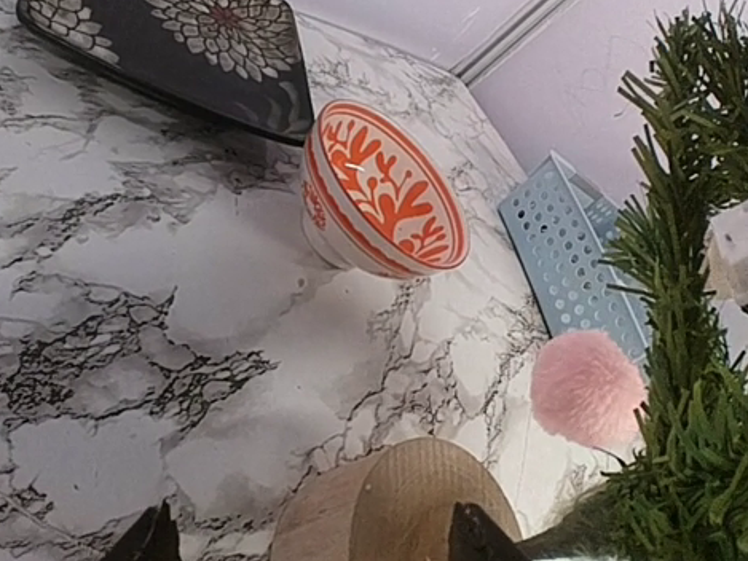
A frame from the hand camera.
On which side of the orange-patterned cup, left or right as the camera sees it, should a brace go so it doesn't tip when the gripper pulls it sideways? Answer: left
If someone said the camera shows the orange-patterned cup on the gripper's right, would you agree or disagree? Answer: agree
